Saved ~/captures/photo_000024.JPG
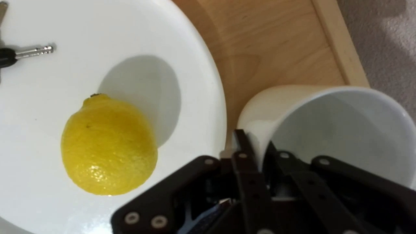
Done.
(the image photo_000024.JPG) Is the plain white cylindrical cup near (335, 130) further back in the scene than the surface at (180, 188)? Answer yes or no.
Yes.
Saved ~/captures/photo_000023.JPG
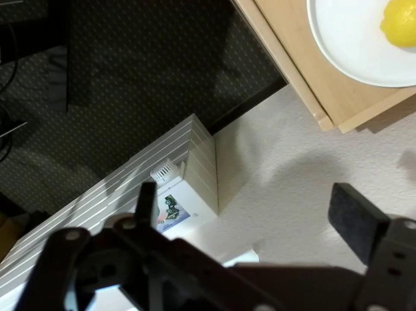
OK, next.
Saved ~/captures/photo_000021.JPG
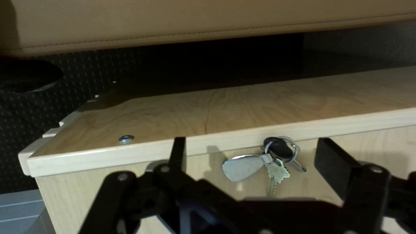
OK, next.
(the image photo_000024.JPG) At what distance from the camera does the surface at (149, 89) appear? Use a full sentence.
Measured from the camera, the surface at (149, 89) is 0.206 m away.
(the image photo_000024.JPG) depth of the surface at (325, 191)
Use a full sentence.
Judging by eye, the surface at (325, 191) is 0.092 m from the camera.
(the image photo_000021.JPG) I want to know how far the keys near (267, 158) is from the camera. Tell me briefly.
The depth of the keys near (267, 158) is 0.217 m.
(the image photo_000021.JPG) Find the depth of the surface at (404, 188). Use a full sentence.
The camera's distance to the surface at (404, 188) comes out to 0.111 m.
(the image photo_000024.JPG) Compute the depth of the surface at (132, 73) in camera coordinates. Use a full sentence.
The distance between the lens and the surface at (132, 73) is 0.203 m.
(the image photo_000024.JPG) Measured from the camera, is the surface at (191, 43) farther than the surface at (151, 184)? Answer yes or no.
No.
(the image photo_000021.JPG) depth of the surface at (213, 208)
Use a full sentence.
In camera coordinates, the surface at (213, 208) has a depth of 0.082 m.
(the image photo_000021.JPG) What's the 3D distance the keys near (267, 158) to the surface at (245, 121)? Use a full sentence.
The distance of the keys near (267, 158) from the surface at (245, 121) is about 0.040 m.
